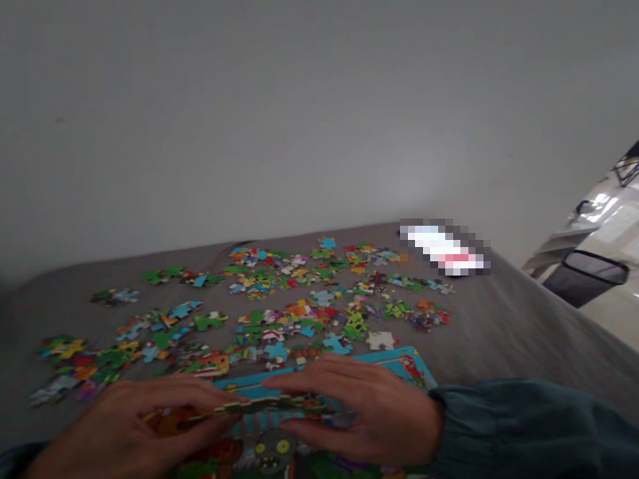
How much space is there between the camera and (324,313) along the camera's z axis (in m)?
0.354

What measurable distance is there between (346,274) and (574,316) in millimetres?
313

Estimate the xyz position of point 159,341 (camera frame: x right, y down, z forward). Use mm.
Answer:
(-172, 149, 310)

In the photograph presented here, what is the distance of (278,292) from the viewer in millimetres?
386

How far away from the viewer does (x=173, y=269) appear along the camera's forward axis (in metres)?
0.421

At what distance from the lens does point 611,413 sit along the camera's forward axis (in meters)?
0.210

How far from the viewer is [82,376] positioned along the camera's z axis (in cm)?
28.1

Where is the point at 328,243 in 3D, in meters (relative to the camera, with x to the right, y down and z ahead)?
(0.017, 0.010, 0.491)

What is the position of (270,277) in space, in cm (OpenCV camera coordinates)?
(-7.0, 7.4, 41.5)

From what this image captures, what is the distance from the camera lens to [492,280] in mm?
407

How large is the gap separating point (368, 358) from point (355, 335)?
36 mm

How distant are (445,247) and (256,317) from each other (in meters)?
0.354

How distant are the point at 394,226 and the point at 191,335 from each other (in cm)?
41.1

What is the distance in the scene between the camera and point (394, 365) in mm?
290

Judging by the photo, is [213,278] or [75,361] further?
[213,278]

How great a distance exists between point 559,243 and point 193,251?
1.480 metres

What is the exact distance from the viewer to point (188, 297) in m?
0.370

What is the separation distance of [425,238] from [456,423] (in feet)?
1.294

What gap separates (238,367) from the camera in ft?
0.947
